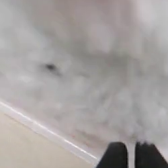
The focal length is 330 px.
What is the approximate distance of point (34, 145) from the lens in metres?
0.194

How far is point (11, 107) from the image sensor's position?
0.199 metres

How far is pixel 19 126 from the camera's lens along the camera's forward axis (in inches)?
7.77

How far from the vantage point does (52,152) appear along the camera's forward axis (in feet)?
0.631

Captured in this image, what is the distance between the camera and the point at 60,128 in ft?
0.635

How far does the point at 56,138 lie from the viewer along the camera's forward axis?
19.3 centimetres
